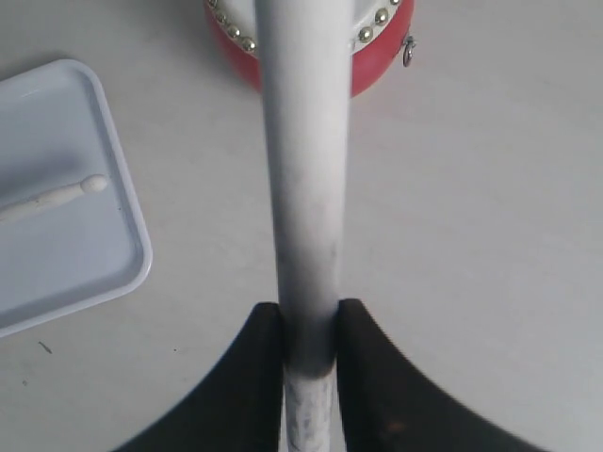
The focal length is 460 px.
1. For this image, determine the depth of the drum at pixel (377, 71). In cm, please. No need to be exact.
31
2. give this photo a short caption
gripper holding a long white object above a pale surface
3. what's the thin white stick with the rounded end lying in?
it's lying in the pale tray on the left.
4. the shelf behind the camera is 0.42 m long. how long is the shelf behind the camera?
it's 0.42 m long.
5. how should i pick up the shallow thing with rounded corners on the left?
lift it by its edges and keep it level so nothing rolls out.
